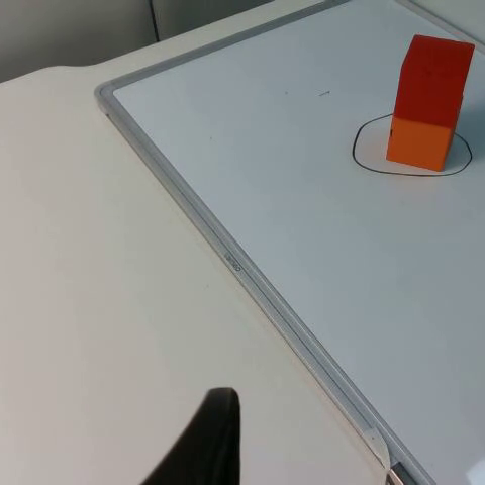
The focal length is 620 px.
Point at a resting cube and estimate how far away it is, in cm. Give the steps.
Location: (435, 65)
Endpoints: (413, 164), (442, 38)
Size in pixels = √((442 - 413)² + (164 - 38)²) = 129 px
Real size ≈ 10.7 cm
Distance = focal length · real size / size in pixels = 620 · 10.7 / 129 = 51.4 cm
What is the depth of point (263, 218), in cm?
52.8
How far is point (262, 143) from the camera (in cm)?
59.3
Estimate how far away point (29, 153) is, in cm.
60.3
